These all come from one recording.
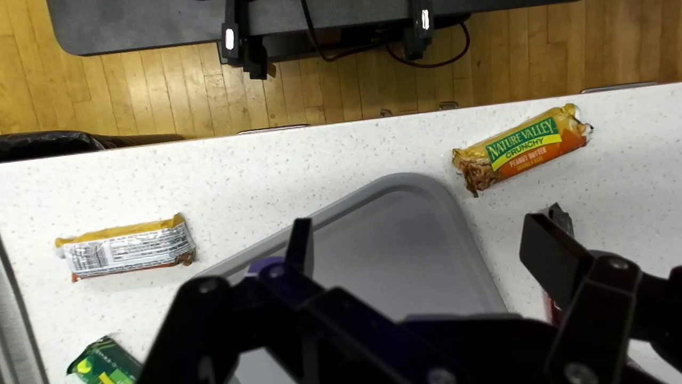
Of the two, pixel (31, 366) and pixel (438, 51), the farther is pixel (438, 51).
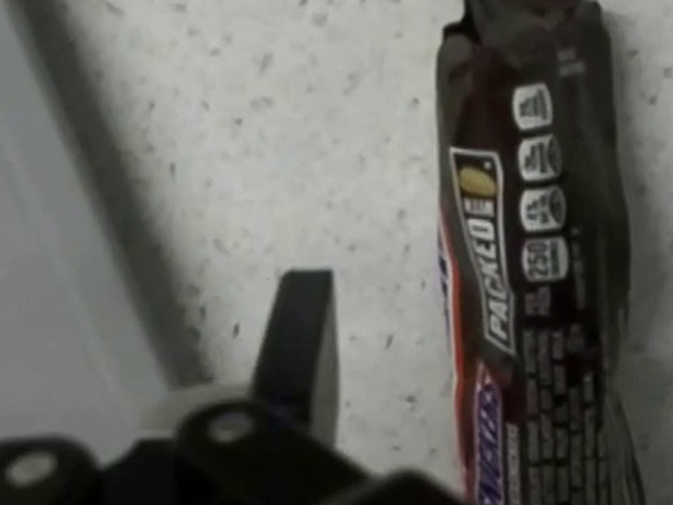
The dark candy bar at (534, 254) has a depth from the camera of 0.185m.
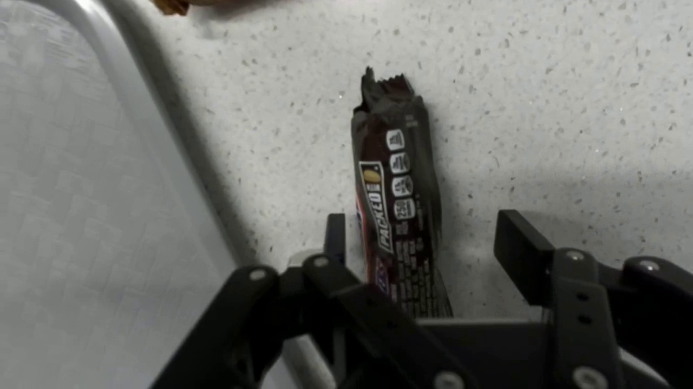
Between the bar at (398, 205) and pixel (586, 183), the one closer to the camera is the bar at (398, 205).
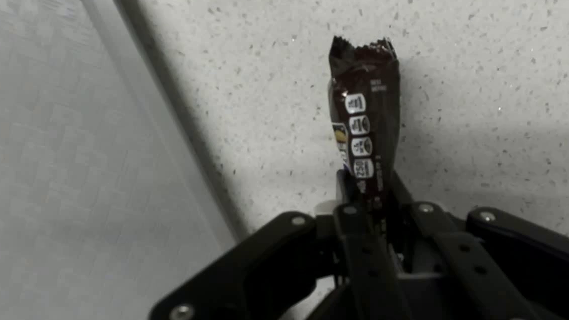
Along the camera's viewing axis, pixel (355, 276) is 0.086m out.
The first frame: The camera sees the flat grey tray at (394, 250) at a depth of 0.393m.
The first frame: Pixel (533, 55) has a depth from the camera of 1.192m.
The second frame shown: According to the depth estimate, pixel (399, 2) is 0.206m from the camera.
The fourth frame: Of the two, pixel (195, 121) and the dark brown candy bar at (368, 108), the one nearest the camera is the dark brown candy bar at (368, 108).
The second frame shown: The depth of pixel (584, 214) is 0.186m.
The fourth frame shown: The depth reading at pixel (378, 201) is 0.143m.
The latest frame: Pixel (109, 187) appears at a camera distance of 0.200m.
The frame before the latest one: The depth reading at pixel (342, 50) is 0.163m.
